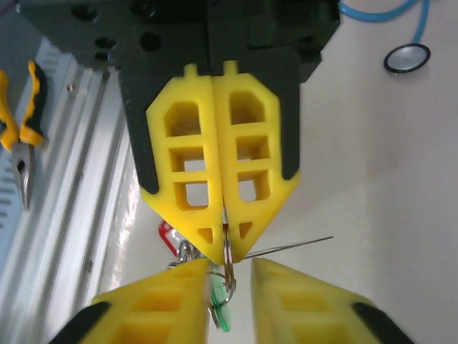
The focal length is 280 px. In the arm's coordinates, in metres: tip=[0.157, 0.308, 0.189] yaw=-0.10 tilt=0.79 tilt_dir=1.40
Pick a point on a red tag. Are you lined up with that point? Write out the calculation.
Red tag: pixel (165, 233)
Going straight down, the gripper lands at: (231, 272)
Offset right in the image ~ -0.051 m
Offset up in the image ~ 0.030 m
Image right, in the arm's axes = (cos(yaw), sin(yaw)) = (cos(-0.10), sin(-0.10)) = (0.995, -0.100)
Image up, in the arm's axes = (-sin(yaw), cos(yaw)) = (0.100, 0.995)
Move = offset right * image right + offset up * image up = -0.051 * (0.995, -0.100) + 0.030 * (0.100, 0.995) = (-0.048, 0.035) m
Goal = tip + move = (0.157, 0.308) + (-0.048, 0.035) = (0.109, 0.343) m
Distance to move = sqrt((-0.048)**2 + 0.035**2) = 0.059 m
Lined up (within 0.02 m)? 0.059 >= 0.02, so no
